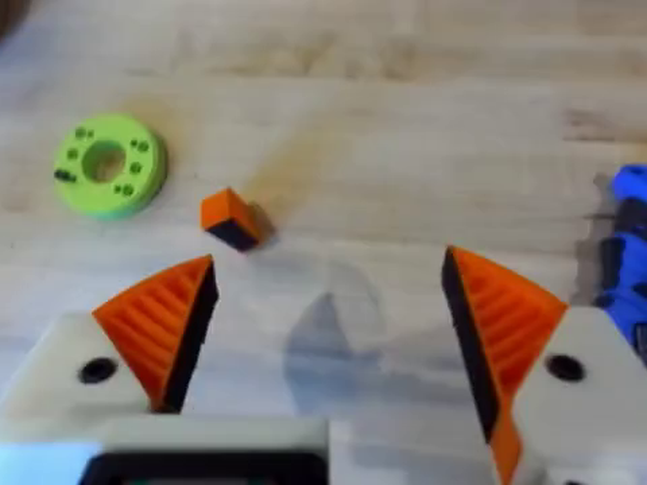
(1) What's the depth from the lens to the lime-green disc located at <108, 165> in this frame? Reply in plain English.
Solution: Depth: 41.0cm.
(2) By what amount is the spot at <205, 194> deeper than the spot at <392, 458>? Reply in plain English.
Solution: That's about 5.4cm.
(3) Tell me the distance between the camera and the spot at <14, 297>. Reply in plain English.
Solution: About 40.2cm.
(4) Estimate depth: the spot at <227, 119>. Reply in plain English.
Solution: Roughly 41.2cm.
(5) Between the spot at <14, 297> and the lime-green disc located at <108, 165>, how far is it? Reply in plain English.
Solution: Close to 13.3cm.
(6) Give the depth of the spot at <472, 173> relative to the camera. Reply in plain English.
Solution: 37.9cm.
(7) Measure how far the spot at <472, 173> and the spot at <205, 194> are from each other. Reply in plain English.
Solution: My estimate is 21.2cm.
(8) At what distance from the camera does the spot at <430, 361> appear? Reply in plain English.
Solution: Roughly 35.6cm.
